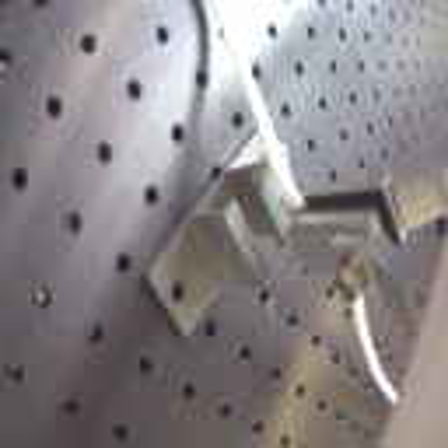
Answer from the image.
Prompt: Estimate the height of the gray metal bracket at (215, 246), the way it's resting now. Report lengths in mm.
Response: 29

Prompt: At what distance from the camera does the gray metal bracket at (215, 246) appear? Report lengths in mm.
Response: 156

